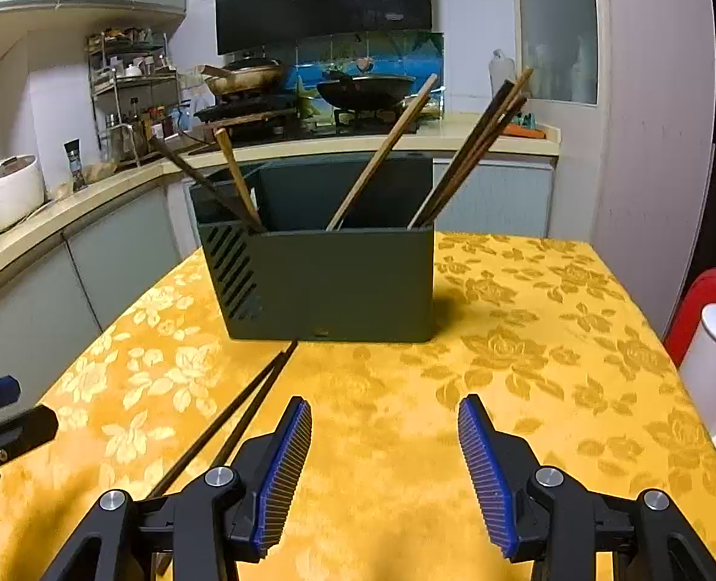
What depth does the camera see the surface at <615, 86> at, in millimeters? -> 528 millimeters
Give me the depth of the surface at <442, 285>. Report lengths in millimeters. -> 437 millimeters
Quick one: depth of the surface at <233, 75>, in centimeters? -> 104.4 centimeters
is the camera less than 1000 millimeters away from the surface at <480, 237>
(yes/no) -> yes
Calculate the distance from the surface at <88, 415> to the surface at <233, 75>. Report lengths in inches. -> 44.7 inches
